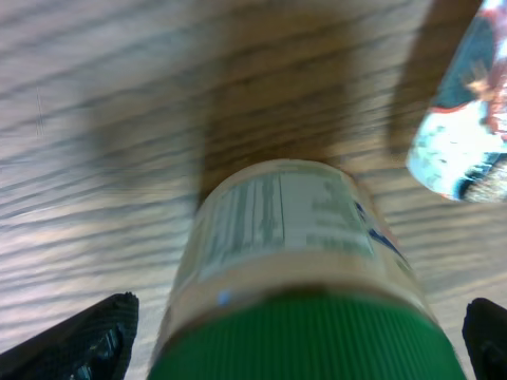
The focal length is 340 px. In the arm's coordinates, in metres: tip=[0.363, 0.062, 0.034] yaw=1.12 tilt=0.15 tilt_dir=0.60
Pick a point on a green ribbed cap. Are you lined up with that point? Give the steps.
Green ribbed cap: pixel (302, 337)
Where the gripper would land: (290, 232)
Error right in the image ≈ -0.004 m
Error up in the image ≈ 0.030 m (measured in the arm's xy plane; from this camera angle, the point appears below the landing spot)
Image right, in the arm's axes = (cos(yaw), sin(yaw)) = (cos(1.12), sin(1.12)) = (0.436, 0.900)
Image up, in the arm's axes = (-sin(yaw), cos(yaw)) = (-0.900, 0.436)
Move = error right × image right + error up × image up = -0.004 × (0.436, 0.900) + 0.030 × (-0.900, 0.436) = (-0.029, 0.009) m
Goal = tip + move = (0.363, 0.062) + (-0.029, 0.009) = (0.334, 0.071) m
Length of the move = √((-0.029)² + 0.009²) = 0.030 m
Lined up (within 0.02 m)? 0.030 ≥ 0.02, so no
